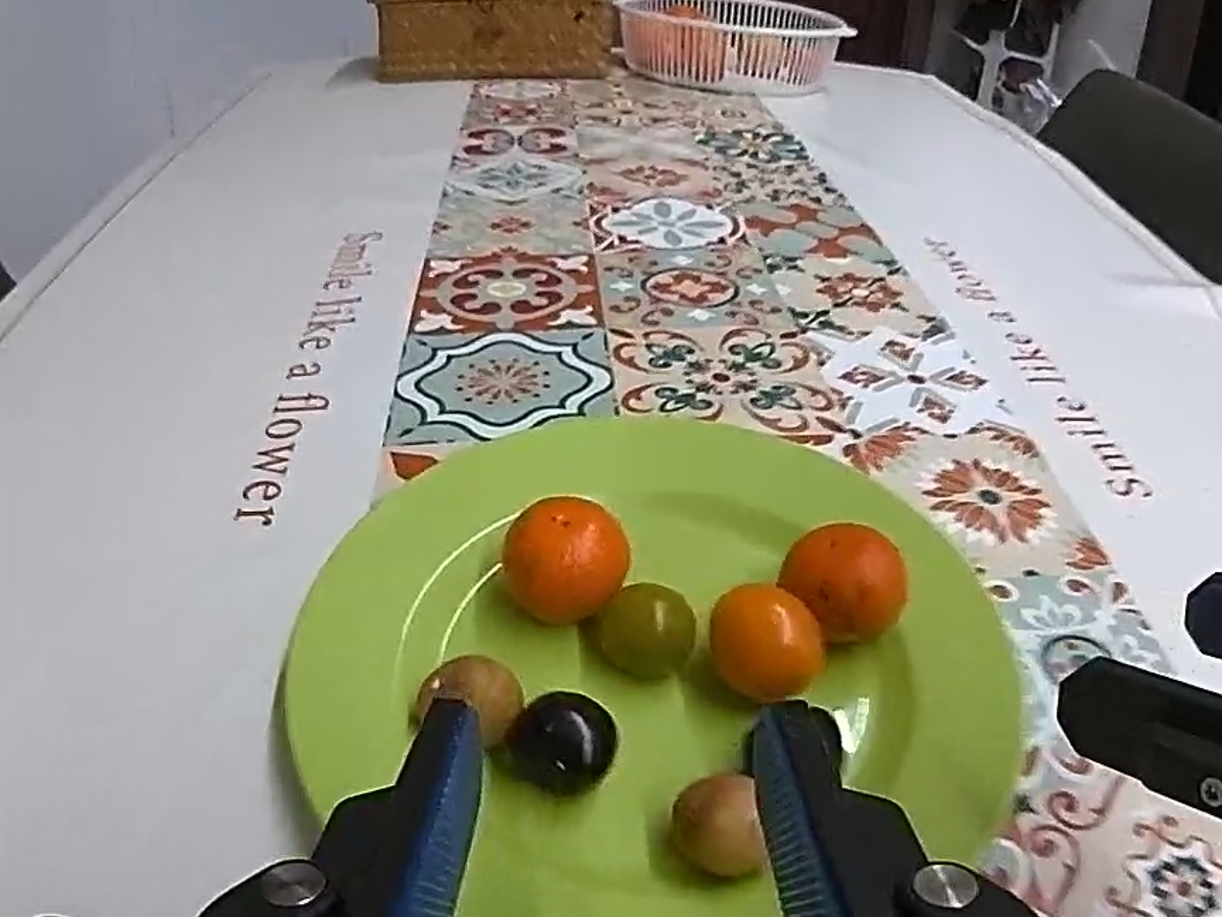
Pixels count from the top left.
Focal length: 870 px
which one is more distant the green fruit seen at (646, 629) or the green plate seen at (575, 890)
green fruit
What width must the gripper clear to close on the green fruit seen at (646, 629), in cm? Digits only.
2.9
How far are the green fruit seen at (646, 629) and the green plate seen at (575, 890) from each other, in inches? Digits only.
3.1
